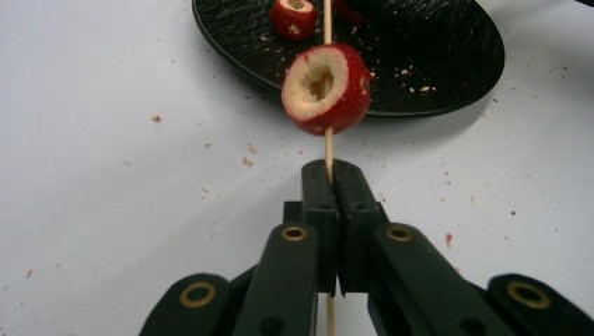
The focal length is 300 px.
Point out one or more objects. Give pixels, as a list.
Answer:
- thin wooden skewer [328, 150]

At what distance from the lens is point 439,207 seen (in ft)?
0.490

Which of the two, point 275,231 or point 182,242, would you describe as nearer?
point 275,231

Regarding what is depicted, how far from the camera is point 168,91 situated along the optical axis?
0.170 meters

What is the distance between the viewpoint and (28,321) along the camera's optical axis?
103 mm

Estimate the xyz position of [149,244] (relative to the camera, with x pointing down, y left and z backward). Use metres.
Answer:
(0.031, 0.059, -0.122)

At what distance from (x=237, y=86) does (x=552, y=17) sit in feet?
1.025

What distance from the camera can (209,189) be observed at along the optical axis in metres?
0.139

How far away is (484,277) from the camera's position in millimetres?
131

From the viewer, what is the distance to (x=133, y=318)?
0.107 metres

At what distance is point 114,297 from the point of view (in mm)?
110

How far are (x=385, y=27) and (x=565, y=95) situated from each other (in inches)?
5.43

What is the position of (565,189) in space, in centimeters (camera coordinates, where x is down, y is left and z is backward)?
(1.2, -14.9, -16.6)

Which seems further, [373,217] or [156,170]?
[156,170]

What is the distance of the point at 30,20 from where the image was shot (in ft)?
0.621

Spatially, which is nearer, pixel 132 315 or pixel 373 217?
pixel 373 217

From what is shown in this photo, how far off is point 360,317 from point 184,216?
8.3 centimetres

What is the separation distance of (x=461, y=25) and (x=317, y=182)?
0.205 meters
